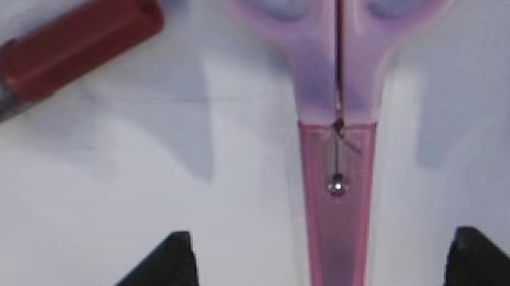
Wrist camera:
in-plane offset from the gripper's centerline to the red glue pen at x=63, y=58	2.0 inches to the left, 1.4 inches up.
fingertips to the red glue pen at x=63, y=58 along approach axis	0.6 inches.
